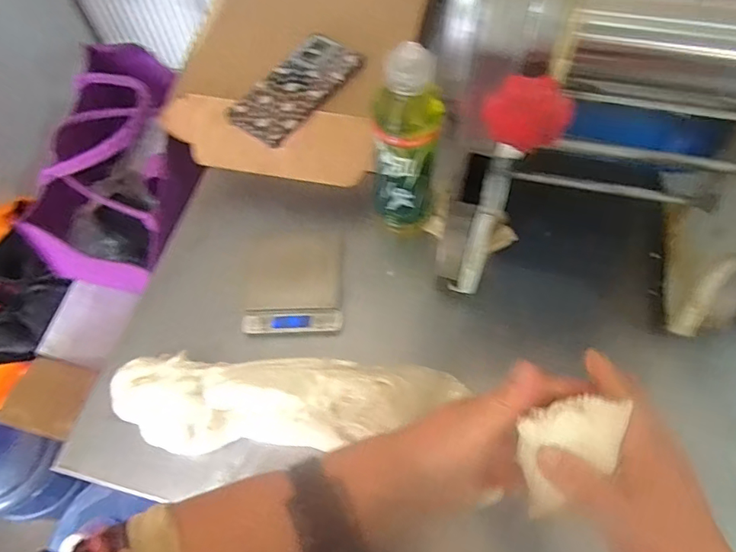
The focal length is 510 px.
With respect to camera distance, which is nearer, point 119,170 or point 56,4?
point 119,170

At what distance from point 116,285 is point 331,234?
16.76 inches

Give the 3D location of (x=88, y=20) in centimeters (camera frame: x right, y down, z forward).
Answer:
(-57.6, -52.4, 105.5)

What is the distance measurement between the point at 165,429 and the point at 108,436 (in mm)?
95

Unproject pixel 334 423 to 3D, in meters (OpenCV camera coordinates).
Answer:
(-0.031, 0.133, 0.463)

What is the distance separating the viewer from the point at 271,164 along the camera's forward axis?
1.980ft

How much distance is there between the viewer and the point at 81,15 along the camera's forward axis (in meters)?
1.046

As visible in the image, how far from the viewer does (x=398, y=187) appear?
55.4 cm

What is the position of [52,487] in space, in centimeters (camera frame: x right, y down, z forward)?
(-58.7, 39.4, 95.6)

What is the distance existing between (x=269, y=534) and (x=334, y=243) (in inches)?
13.84

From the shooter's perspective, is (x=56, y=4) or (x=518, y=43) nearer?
(x=518, y=43)

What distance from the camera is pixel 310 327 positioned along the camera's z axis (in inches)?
21.74

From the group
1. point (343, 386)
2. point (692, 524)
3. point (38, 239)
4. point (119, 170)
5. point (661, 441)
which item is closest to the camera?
point (692, 524)

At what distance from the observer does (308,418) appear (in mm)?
463

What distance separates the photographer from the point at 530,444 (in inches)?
12.41

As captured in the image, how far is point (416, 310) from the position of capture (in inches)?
23.55

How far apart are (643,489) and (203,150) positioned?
0.558m

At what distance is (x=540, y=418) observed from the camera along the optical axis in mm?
314

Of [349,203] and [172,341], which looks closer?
[172,341]

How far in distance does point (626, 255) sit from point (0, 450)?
106.6 cm

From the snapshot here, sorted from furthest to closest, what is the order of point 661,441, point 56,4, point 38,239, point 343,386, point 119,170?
point 56,4 → point 119,170 → point 38,239 → point 343,386 → point 661,441

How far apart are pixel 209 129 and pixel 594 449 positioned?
1.725 ft

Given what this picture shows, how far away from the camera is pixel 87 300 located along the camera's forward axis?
79.3 centimetres
